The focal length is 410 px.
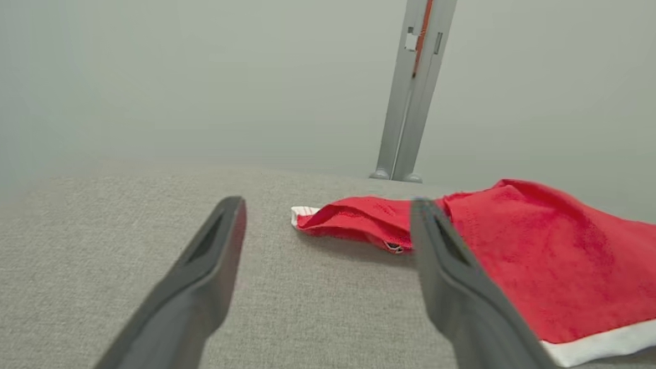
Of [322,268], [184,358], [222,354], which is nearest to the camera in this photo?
[184,358]

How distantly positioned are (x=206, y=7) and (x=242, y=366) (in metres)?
0.61

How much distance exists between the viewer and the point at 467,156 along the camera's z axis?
2.592 feet

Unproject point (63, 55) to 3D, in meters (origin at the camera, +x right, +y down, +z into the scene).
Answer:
(-0.463, -0.226, 0.697)

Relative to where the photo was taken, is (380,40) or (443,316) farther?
(380,40)

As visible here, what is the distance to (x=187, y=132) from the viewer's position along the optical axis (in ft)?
2.51

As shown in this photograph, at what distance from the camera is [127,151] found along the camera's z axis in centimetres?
77.9

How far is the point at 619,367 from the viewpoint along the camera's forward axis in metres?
0.26

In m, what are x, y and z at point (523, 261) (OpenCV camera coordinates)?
(0.147, 0.058, 0.311)

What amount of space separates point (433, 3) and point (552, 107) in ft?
0.95

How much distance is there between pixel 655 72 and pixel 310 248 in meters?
0.74

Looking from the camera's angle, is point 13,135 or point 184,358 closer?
point 184,358

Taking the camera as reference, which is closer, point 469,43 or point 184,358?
point 184,358

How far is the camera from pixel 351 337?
25.6cm

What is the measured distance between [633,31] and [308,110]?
56.1 centimetres

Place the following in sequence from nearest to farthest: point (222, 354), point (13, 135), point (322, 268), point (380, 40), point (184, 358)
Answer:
point (184, 358)
point (222, 354)
point (322, 268)
point (380, 40)
point (13, 135)

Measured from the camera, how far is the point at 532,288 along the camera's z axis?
29.4 cm

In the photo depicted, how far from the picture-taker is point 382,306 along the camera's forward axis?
0.28m

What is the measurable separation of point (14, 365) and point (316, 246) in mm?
209

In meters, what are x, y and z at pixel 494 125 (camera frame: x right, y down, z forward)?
(0.304, -0.109, 0.761)

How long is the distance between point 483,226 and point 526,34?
1.663 feet

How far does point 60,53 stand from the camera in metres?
0.70

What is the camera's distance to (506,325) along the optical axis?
72 millimetres
